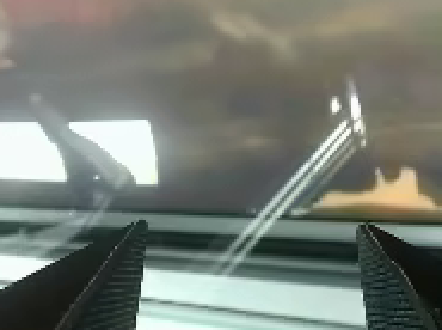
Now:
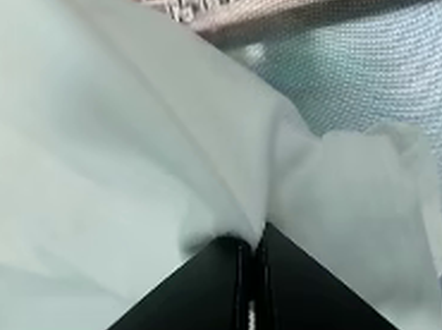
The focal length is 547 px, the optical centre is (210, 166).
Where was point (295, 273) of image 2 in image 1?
on the gripper
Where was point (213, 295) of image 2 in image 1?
on the gripper
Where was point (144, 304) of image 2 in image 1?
on the gripper
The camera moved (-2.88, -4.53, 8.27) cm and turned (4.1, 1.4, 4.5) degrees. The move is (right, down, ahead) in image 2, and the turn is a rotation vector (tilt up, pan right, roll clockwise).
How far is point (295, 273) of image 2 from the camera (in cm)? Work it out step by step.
In image 1: it moves with the camera, so can't triangulate
Depth by eye ≈ 13.3 cm
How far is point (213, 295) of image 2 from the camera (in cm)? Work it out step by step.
In image 1: it moves with the camera, so can't triangulate
Depth by eye ≈ 12.2 cm
